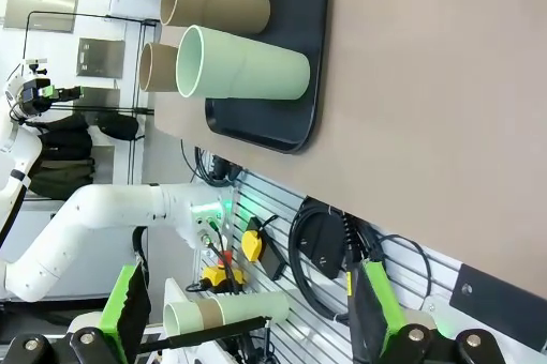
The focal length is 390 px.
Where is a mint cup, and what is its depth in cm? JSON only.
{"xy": [220, 65], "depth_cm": 42.7}
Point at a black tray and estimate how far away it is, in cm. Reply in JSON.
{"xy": [279, 125], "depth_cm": 56.2}
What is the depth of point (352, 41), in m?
0.43
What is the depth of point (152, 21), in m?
4.00
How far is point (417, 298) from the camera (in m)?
0.50
